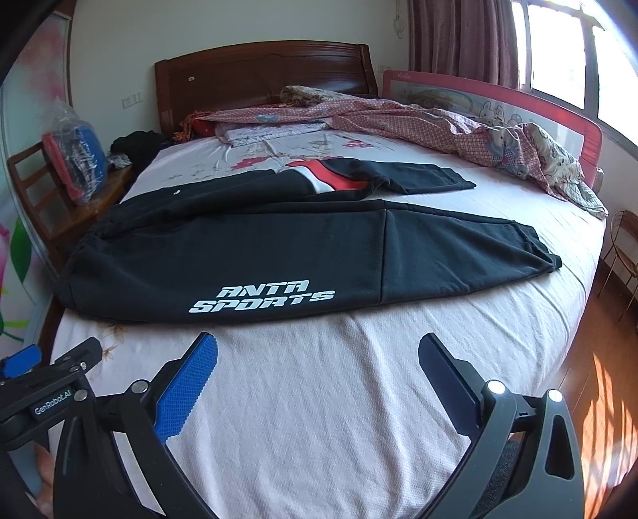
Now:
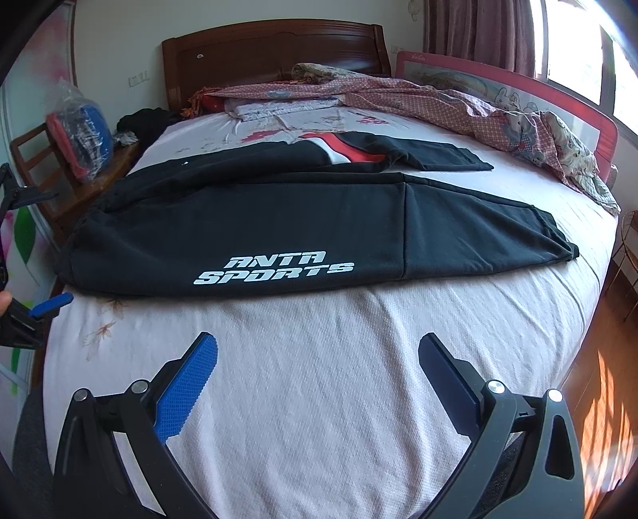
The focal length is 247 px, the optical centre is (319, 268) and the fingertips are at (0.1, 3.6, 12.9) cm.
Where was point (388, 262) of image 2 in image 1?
[367, 289]
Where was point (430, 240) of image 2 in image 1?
[408, 265]
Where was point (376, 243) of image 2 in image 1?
[355, 270]
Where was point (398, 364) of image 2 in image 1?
[375, 382]
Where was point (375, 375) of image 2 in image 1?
[355, 392]
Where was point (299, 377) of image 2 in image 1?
[286, 395]
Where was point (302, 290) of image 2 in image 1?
[287, 317]
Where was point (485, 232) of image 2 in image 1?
[463, 253]
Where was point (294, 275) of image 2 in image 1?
[280, 303]
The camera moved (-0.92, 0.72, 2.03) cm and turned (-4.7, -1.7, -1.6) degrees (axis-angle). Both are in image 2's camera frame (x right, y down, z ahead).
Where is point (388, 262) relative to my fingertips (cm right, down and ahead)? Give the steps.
Match in image 1: (367, 289)
Lens distortion: too large to triangulate
Depth by eye ~ 21.3 cm
Right of the camera ~ 6.1 cm
Down from the camera ~ -0.5 cm
From the fingertips = (right, down, depth) - fingertips = (6.1, -0.5, 21.3) - (0.1, 3.6, 12.9) = (6.0, -4.1, 8.4) cm
Would the fingertips close on that exact spot? no
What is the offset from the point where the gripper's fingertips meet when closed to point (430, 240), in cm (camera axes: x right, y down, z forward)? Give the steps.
Match in image 1: (408, 265)
Lens distortion: too large to triangulate
Depth by eye ~ 24.0 cm
Right of the camera ~ 11.6 cm
Down from the camera ~ -2.9 cm
From the fingertips = (right, down, depth) - fingertips = (11.6, -2.9, 24.0) - (0.1, 3.6, 12.9) = (11.5, -6.5, 11.1) cm
Would the fingertips close on that exact spot? no
